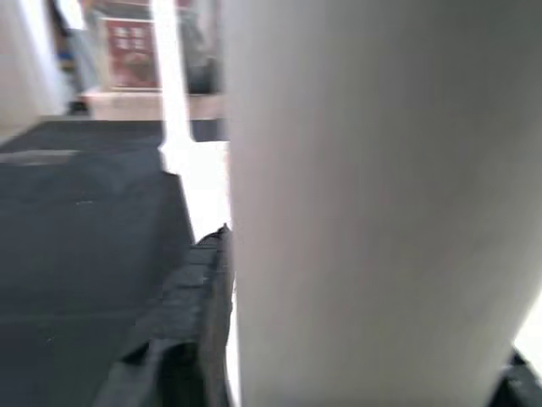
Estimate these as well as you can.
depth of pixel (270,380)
About 0.065 meters
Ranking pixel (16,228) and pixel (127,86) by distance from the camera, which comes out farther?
Pixel (127,86)
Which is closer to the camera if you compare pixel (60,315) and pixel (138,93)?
Pixel (60,315)
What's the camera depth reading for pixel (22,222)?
About 0.395 meters
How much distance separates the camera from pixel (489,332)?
About 0.055 meters
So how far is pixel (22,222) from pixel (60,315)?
About 0.177 meters
